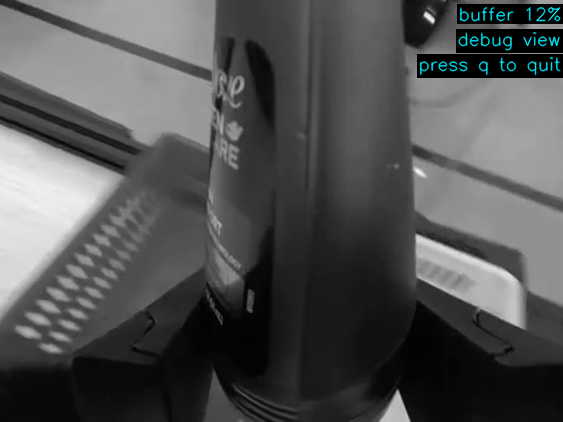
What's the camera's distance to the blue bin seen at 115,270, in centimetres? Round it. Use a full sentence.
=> The z-distance from the camera to the blue bin seen at 115,270 is 22 centimeters.
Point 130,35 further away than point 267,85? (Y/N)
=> Y
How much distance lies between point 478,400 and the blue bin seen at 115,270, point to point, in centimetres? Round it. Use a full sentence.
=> Going straight from point 478,400 to the blue bin seen at 115,270 covers 21 centimeters.
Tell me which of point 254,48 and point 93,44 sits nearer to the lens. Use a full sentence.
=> Depth-wise, of point 254,48 and point 93,44, the nearer is point 254,48.
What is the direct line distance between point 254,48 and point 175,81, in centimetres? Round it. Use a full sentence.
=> The vector from point 254,48 to point 175,81 has a length of 176 centimeters.
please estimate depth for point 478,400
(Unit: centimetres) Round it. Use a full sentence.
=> The photo places point 478,400 at a depth of 6 centimeters.
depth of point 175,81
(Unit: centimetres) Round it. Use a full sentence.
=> Point 175,81 is at a depth of 166 centimeters.
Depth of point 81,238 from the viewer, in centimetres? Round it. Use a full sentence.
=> From the look of it, point 81,238 is 19 centimeters from the camera.
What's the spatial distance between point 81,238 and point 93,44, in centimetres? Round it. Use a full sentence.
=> Measured point to point, point 81,238 and point 93,44 are 188 centimeters apart.
